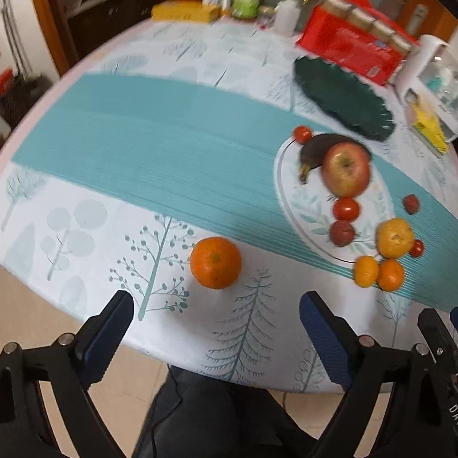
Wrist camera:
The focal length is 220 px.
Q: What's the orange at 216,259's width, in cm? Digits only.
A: 4.4
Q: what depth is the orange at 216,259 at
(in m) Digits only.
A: 0.184
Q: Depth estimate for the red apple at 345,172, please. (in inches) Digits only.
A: 8.4
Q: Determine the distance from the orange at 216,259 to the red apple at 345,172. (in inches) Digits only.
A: 6.8
